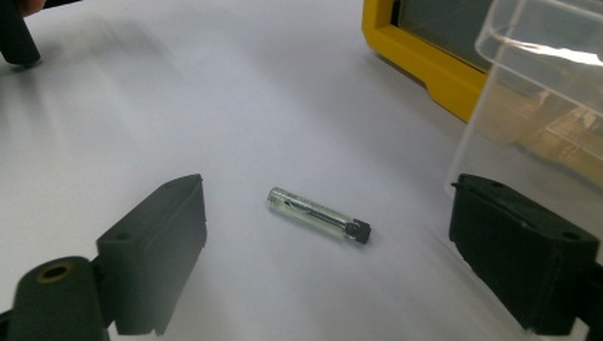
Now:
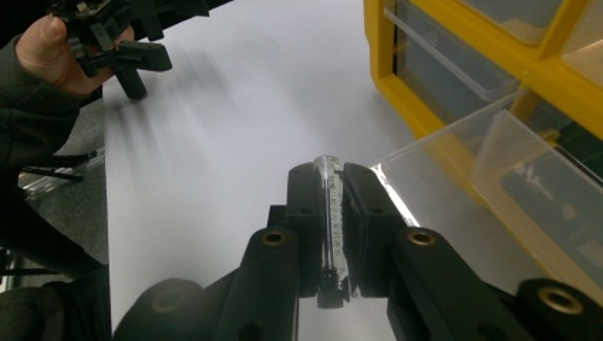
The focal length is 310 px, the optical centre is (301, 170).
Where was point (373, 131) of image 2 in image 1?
[372, 94]
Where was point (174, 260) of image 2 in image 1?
hidden
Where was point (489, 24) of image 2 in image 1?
out of view
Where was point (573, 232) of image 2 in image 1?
out of view
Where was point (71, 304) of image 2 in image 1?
out of view
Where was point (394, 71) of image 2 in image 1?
[394, 23]
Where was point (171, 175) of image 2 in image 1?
[68, 159]
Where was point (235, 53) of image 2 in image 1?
[177, 21]
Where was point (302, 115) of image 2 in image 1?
[273, 80]
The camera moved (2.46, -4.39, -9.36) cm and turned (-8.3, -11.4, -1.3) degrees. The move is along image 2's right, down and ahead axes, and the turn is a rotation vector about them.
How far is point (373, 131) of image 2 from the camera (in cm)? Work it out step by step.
Match in image 1: (372, 94)
Lens distortion: small
Corrected for the turn = (372, 94) rotated by (8.3, 11.4, 1.3) degrees = (449, 39)
Disparity in y = 39 - 131 = -92 px
Pixels from centre = 39 - 170 = -131 px
Depth = (focal length * move down - pixels from centre * move ahead) / disparity = (310 * (-4.39) - (-131) * (-9.36)) / (-92) = (-1360.9 - 1226.16) / (-92) = -2587.06 / (-92) = 28.1 cm
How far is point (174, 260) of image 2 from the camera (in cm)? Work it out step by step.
Match in image 1: hidden, so can't triangulate
Depth by eye ≈ 25.5 cm
